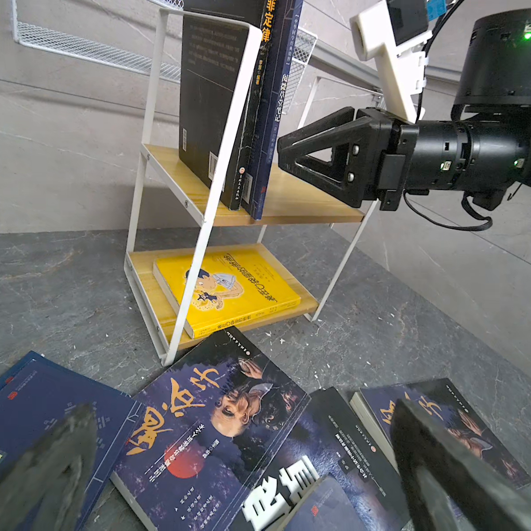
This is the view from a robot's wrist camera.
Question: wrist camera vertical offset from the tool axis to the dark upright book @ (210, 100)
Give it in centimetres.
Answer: up: 8.2

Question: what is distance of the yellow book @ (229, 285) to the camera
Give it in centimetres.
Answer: 48.0

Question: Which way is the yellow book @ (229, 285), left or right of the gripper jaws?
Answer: left

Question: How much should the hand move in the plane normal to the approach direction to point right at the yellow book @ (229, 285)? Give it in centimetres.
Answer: left: 2.3, then down: 17.0

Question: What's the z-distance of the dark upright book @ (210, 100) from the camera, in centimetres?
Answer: 31.7

